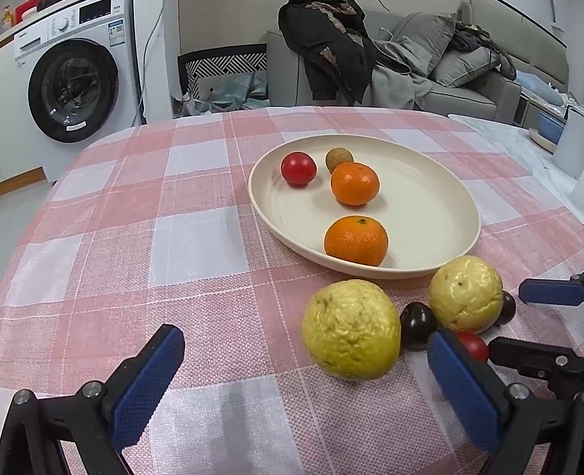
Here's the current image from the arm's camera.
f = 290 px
Input: Could you tell me how far apart the surface at [223, 205] and the surface at [279, 44] really are? (Unit: cm) Number only.
Output: 126.0
Input: Would you say the surface at [371, 273] sits under 30 centimetres away from the camera?
Output: Yes
Input: What's the depth of the surface at [194, 423] in this frame? (Unit: cm) Number only.
Output: 11.8
Input: the surface at [444, 248] vs the surface at [396, 19], which is further away
Output: surface at [396, 19]
Input: What distance separates the surface at [197, 165] from the camera? (Unit: cm) Number only.
Output: 30.3
Input: Camera distance of the surface at [223, 205]? (Unit: cm) Number only.
Output: 24.8
